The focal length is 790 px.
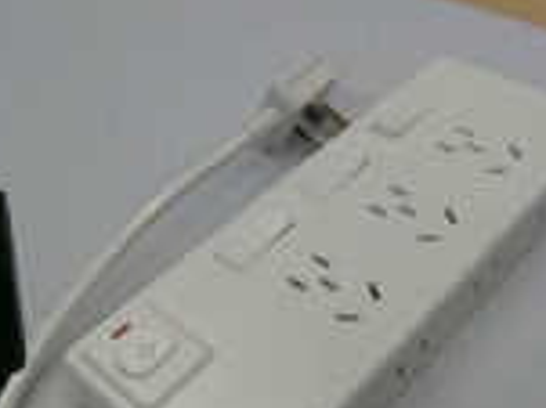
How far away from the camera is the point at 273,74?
1.353 ft

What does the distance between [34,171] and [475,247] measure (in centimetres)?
21.5

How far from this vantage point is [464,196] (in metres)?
0.29

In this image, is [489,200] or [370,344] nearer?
[370,344]

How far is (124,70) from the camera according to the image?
0.43 metres

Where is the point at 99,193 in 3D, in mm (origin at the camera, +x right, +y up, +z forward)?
(-78, 5, 360)

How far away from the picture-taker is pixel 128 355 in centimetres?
25.5

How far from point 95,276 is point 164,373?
0.06 meters

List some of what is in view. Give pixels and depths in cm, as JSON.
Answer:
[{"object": "strip", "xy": [345, 276], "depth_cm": 26.9}]

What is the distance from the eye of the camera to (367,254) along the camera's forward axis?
0.902 feet

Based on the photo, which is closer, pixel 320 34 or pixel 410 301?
pixel 410 301

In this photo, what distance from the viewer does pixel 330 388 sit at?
0.24m

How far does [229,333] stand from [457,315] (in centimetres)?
7.8

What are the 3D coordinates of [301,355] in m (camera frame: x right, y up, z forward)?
(0.009, -0.047, 0.248)

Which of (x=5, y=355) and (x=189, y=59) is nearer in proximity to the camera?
(x=5, y=355)

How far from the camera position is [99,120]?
403 mm

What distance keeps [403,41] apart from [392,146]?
4.76 inches

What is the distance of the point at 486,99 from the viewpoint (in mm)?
329
